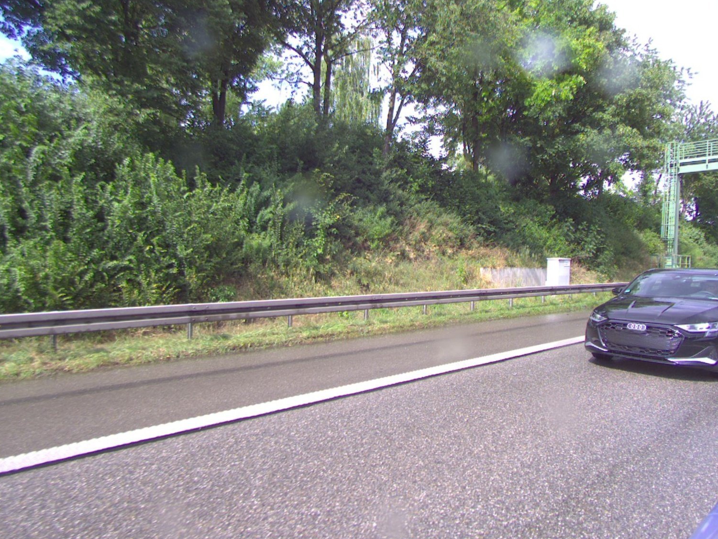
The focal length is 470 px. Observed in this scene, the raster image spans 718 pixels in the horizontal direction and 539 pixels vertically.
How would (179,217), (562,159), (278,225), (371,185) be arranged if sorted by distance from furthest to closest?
(562,159) → (371,185) → (278,225) → (179,217)

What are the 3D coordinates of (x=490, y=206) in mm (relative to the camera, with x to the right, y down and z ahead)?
(6221, -2898, 22515)

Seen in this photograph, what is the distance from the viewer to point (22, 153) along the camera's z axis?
1006 cm

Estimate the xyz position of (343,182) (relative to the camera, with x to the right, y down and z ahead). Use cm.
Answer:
(-60, -314, 1769)

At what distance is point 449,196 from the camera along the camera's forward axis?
2177 centimetres

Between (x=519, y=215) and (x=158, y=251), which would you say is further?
(x=519, y=215)

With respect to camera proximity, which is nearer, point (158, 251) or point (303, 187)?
point (158, 251)

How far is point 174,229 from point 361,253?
6.99 metres

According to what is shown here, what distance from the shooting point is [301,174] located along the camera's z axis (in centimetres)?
1536

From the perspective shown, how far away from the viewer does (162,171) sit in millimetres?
10766

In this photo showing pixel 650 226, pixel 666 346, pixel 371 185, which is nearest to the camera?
pixel 666 346

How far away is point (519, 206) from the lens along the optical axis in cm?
2433

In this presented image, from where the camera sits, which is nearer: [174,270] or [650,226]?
[174,270]

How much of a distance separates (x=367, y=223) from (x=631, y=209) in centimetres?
2892

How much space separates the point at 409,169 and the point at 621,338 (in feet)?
52.9

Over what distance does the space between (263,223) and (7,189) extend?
6072 mm

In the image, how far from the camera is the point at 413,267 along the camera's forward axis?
1679 cm

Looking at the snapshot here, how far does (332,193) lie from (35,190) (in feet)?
31.5

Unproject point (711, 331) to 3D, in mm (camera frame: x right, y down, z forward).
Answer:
(4501, 767, 6104)

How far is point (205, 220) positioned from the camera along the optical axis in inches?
423

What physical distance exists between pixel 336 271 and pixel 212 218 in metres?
3.93

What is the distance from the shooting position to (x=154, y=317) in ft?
24.3

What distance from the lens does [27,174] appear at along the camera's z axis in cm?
930
